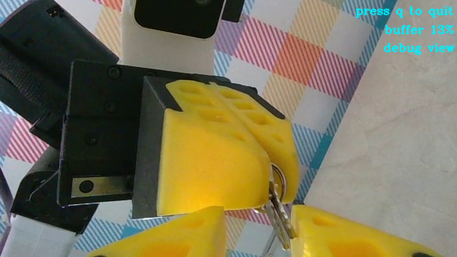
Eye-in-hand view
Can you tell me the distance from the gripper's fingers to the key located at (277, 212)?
Distance is 0.008 m.
